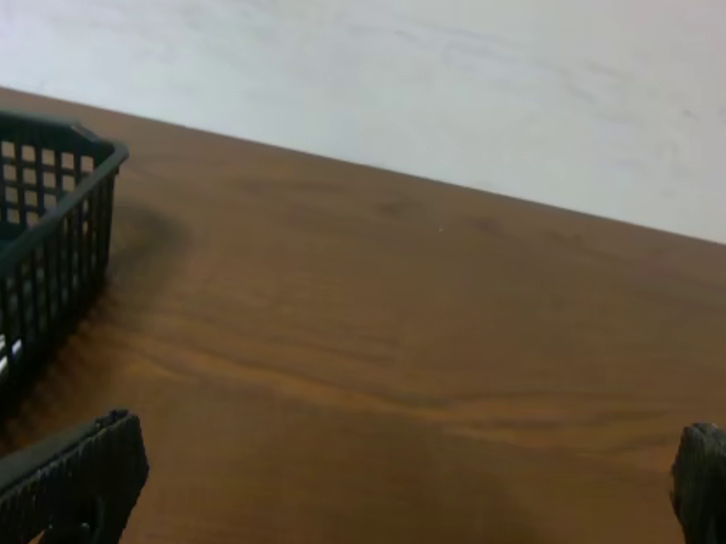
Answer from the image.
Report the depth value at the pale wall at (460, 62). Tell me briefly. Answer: Close to 53.8 centimetres.
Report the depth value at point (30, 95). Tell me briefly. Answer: Close to 61.2 centimetres.
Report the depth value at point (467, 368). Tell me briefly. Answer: Close to 37.1 centimetres.
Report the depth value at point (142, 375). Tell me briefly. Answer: Close to 32.3 centimetres.
